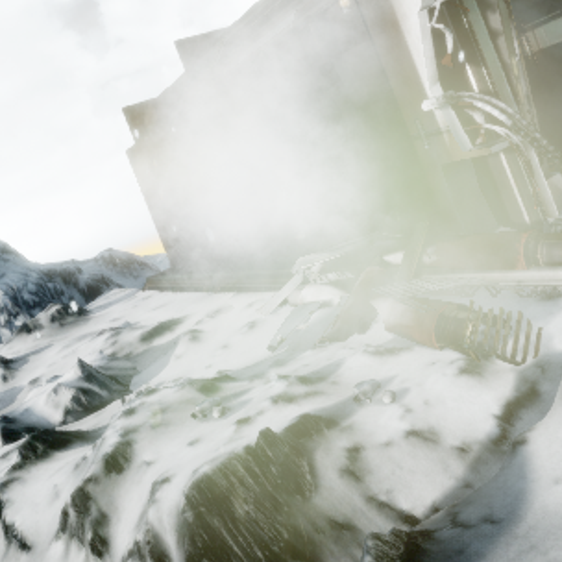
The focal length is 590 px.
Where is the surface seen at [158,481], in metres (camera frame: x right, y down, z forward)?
(-0.68, 1.04, 3.38)

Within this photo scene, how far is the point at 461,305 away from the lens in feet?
13.6

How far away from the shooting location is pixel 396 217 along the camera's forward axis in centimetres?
664

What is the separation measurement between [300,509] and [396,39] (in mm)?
3720

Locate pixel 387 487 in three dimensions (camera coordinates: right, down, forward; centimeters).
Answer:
(52, 101, 332)

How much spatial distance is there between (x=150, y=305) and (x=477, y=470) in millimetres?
7927

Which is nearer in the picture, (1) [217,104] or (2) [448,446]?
(2) [448,446]

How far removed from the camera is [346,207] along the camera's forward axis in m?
7.03

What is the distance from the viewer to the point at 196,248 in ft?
36.9

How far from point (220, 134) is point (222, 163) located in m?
0.52

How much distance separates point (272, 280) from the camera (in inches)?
308

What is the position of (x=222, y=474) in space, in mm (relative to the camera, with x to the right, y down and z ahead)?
(-310, 935, 3175)

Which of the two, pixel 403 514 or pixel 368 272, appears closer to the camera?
pixel 403 514

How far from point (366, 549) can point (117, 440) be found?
6.30 feet

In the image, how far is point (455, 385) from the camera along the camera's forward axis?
372 centimetres

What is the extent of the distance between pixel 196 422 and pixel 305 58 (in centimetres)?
424

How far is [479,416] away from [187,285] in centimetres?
736

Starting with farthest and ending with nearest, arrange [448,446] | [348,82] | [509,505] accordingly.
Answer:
[348,82] > [448,446] > [509,505]

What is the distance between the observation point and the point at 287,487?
3298 mm

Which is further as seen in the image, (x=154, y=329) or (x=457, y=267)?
(x=154, y=329)

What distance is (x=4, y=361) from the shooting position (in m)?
9.75

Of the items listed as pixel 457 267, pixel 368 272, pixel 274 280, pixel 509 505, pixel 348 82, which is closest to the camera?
pixel 509 505

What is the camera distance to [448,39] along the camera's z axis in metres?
4.63
